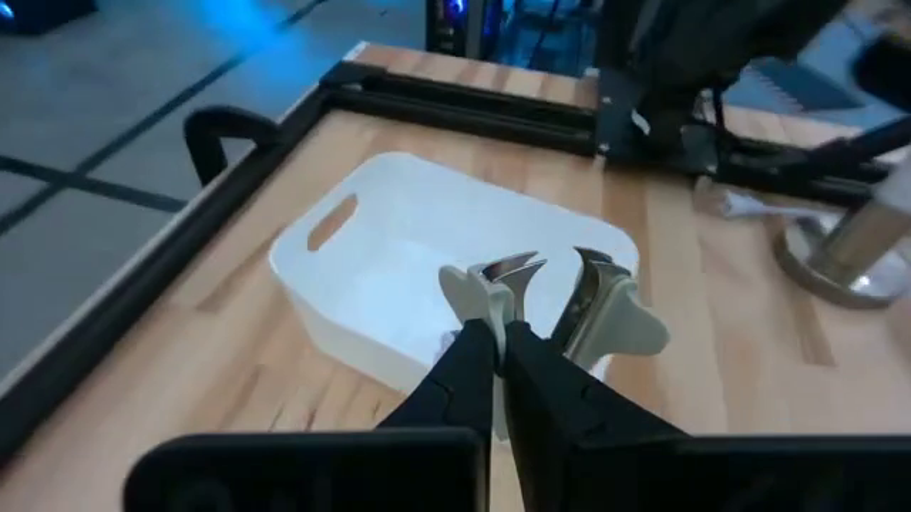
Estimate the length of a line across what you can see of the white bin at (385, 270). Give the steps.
Physical size ≈ 17.1 cm
Edges: (319, 347), (529, 197)
Size in pixels = √((529 − 319)² + (347 − 197)²) = 258 px
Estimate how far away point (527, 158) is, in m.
0.491
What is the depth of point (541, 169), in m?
0.478
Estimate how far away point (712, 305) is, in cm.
36.6
